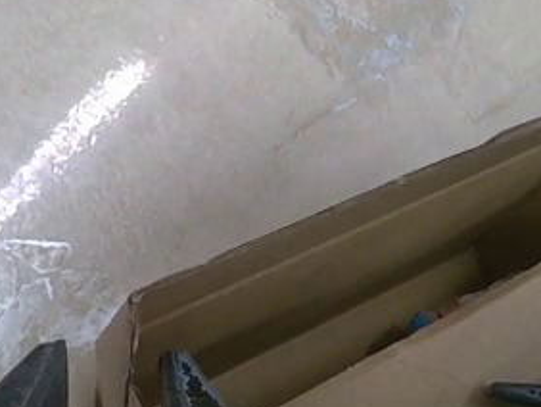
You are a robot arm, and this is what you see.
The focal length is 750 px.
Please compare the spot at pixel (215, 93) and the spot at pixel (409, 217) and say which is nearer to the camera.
the spot at pixel (409, 217)
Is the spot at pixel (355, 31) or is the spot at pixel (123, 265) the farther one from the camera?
the spot at pixel (355, 31)
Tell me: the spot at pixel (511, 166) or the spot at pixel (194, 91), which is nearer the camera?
the spot at pixel (511, 166)
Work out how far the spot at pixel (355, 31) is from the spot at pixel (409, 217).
12.1 centimetres
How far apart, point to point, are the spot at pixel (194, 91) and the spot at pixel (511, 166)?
11.7 centimetres
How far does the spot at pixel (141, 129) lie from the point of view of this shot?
27.7 centimetres
